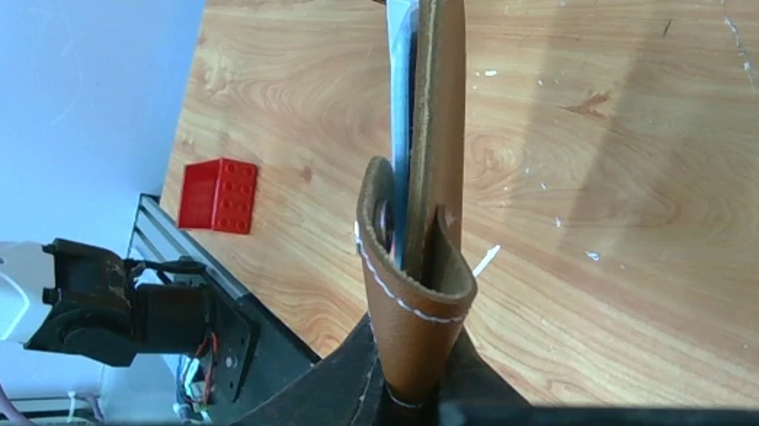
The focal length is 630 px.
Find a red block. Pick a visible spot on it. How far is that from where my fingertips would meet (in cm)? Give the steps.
Where the fingertips would meet: at (416, 312), depth ≈ 14.9 cm
Red block: at (218, 181), depth ≈ 54.1 cm
Ahead = object depth - fingertip depth = 54.1 - 14.9 = 39.2 cm
Right of the fingertips ≈ -18.8 cm
Down from the fingertips ≈ -6.6 cm
Total distance = √(ahead² + right² + down²) = √(39.2² + (-18.8)² + (-6.6)²) = 44.0 cm
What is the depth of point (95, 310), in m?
0.480
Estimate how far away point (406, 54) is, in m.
0.095
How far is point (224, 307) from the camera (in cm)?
55.2
